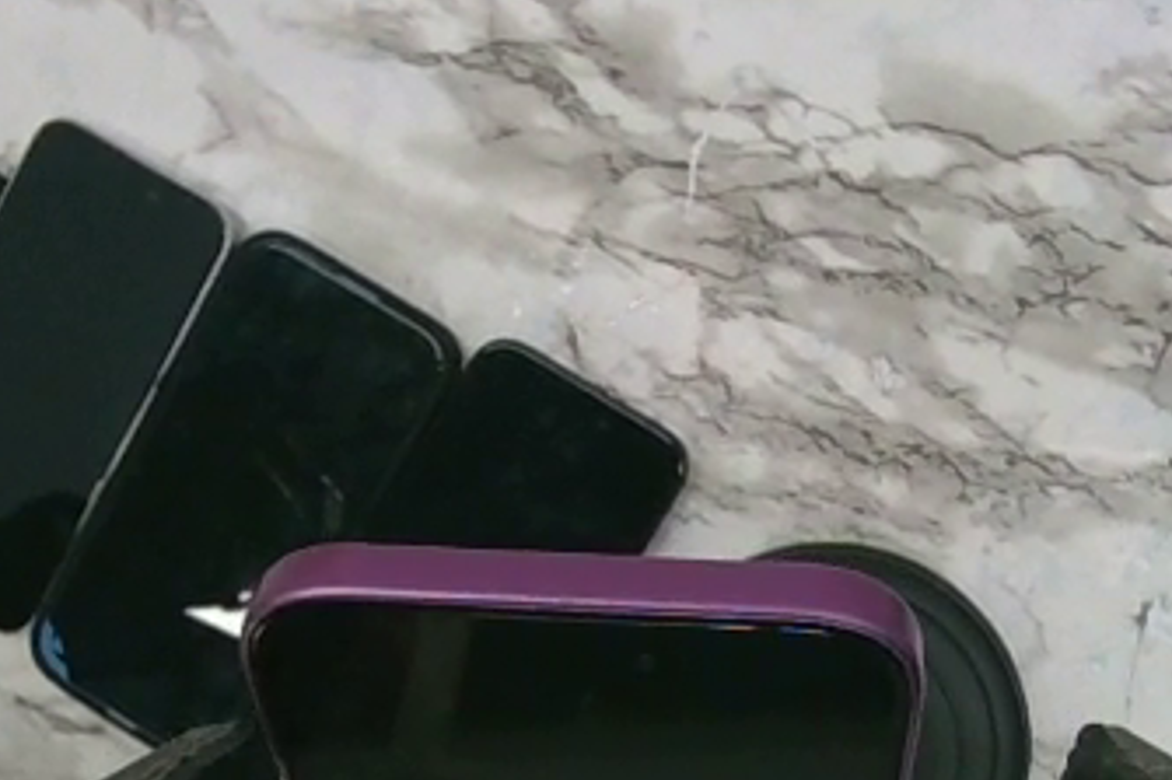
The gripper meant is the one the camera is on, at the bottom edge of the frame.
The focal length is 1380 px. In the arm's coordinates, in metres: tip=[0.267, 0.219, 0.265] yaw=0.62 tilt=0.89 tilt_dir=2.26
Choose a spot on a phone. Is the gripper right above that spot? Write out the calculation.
Phone: pixel (92, 264)
Spot straight below the gripper: (660, 759)
Offset right in the image ≈ -0.199 m
Offset up in the image ≈ 0.121 m
Image right, in the arm's axes = (cos(yaw), sin(yaw)) = (cos(0.62), sin(0.62)) = (0.814, 0.581)
Image up, in the arm's axes = (-sin(yaw), cos(yaw)) = (-0.581, 0.814)
Move = offset right × image right + offset up × image up = -0.199 × (0.814, 0.581) + 0.121 × (-0.581, 0.814) = (-0.232, -0.017) m
Target = tip + move = (0.267, 0.219) + (-0.232, -0.017) = (0.035, 0.202) m
Length of the move = √((-0.232)² + (-0.017)²) = 0.233 m
Lined up (within 0.02 m)? 0.233 ≥ 0.02, so no
